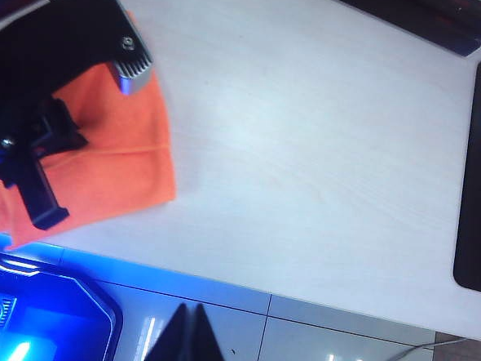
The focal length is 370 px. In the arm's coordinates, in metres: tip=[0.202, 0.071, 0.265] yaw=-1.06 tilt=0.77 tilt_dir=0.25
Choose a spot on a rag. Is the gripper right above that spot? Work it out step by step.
Rag: pixel (122, 165)
Spot straight below the gripper: (149, 254)
Offset right in the image ≈ -0.029 m
Offset up in the image ≈ 0.076 m
Image right, in the arm's axes = (cos(yaw), sin(yaw)) = (cos(-1.06), sin(-1.06)) = (0.489, -0.872)
Image up, in the arm's axes = (-sin(yaw), cos(yaw)) = (0.872, 0.489)
Move = offset right × image right + offset up × image up = -0.029 × (0.489, -0.872) + 0.076 × (0.872, 0.489) = (0.052, 0.062) m
Target = tip + move = (0.202, 0.071) + (0.052, 0.062) = (0.254, 0.133) m
Distance to move = √(0.052² + 0.062²) = 0.081 m
Lined up (within 0.02 m)? 0.081 ≥ 0.02, so no
